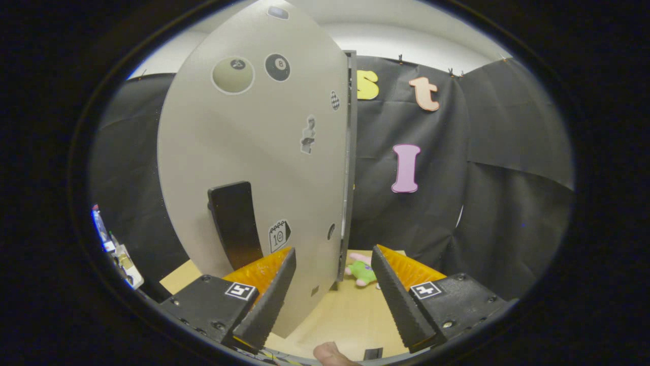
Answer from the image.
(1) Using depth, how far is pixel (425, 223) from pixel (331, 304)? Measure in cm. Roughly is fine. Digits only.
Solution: 78
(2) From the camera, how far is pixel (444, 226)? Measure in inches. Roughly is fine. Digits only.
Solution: 35
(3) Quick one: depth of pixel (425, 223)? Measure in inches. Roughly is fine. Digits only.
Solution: 36
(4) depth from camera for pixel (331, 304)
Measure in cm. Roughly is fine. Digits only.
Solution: 49
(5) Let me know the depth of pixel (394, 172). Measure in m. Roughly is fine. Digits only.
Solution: 0.88
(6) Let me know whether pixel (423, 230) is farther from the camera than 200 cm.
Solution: No.
